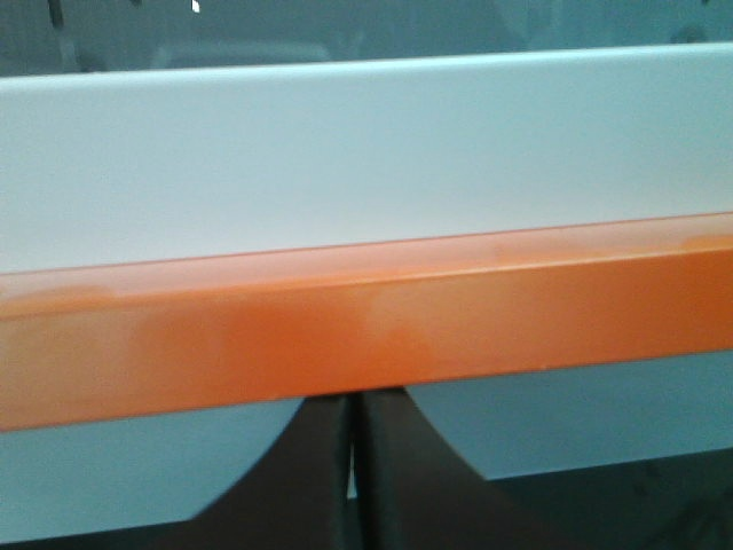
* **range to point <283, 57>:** 146 millimeters
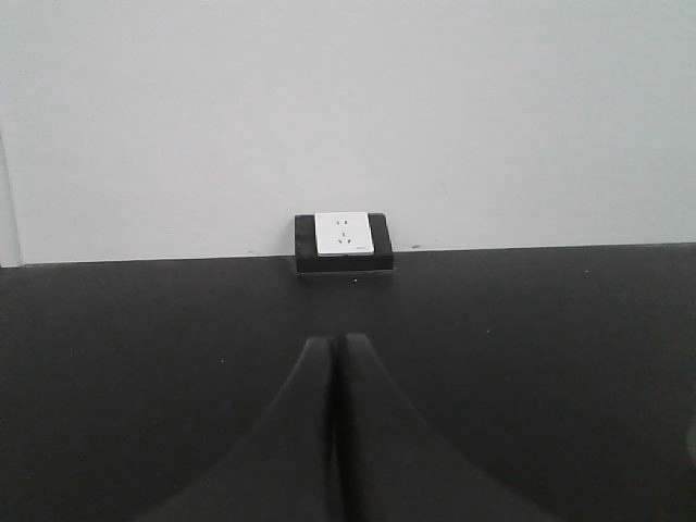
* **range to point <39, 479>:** 393 millimeters
